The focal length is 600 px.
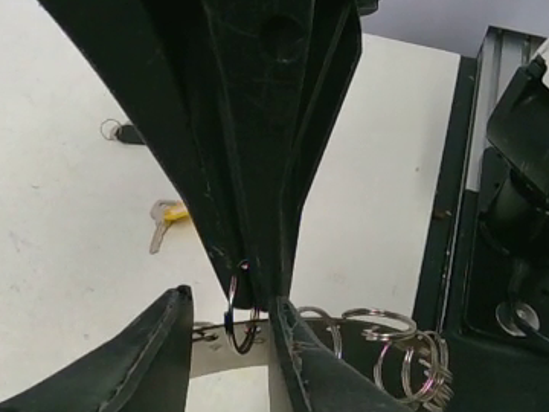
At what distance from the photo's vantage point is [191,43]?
0.385ft

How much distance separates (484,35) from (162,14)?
0.649 metres

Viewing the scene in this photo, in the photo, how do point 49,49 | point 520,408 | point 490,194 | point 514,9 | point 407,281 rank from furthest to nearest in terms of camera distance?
point 514,9 → point 49,49 → point 490,194 → point 407,281 → point 520,408

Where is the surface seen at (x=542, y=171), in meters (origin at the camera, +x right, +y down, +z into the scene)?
(0.163, -0.021, 0.374)

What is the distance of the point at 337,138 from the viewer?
54.7 cm

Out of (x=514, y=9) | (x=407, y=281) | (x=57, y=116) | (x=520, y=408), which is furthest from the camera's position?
(x=514, y=9)

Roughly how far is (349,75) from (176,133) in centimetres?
6.2

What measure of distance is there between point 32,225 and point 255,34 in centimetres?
39.6

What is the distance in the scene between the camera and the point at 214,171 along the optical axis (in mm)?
130

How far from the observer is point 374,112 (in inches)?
22.70

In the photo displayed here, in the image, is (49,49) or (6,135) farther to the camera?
(49,49)

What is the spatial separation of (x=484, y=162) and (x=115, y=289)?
0.327 metres

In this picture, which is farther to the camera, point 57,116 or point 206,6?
point 57,116

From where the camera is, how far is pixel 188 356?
0.133 meters

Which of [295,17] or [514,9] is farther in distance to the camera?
[514,9]

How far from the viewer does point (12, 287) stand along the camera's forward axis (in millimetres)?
415

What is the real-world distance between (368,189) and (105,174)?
0.219m

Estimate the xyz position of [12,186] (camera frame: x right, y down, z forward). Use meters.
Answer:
(-0.213, -0.016, 0.480)

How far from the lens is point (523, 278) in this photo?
0.443 m

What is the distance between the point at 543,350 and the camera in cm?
41.2

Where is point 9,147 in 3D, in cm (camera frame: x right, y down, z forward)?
(-22.9, -5.1, 50.9)

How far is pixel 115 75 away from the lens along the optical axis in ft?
0.379

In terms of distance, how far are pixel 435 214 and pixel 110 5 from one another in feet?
1.401
